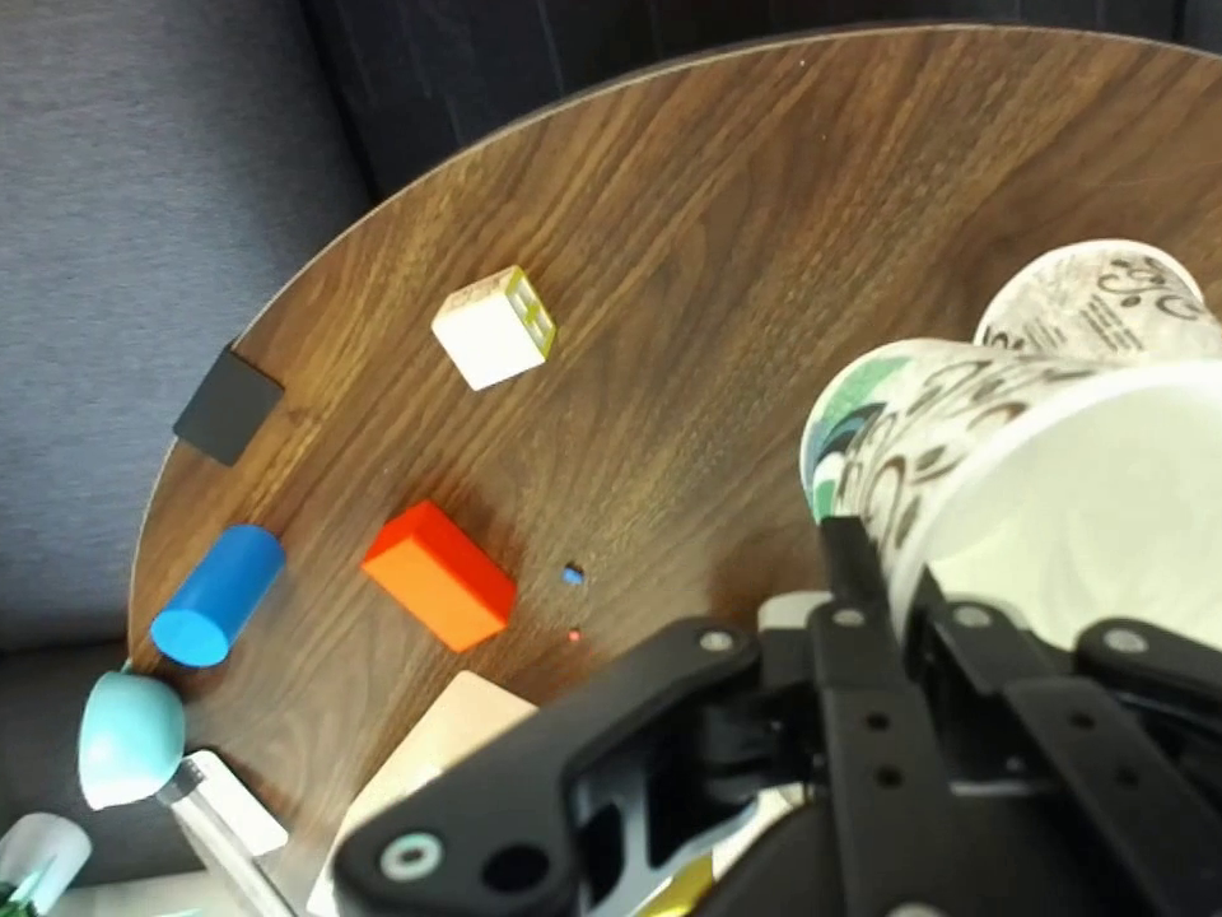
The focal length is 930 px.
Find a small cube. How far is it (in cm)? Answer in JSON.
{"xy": [498, 329], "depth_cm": 33.2}
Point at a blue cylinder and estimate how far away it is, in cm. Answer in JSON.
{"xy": [218, 594], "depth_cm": 38.0}
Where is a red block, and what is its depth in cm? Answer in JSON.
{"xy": [438, 576], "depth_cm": 38.9}
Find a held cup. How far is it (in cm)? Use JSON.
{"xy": [1200, 534], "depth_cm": 18.7}
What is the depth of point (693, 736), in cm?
11.5
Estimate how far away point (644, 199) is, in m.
0.334
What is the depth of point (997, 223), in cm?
33.7
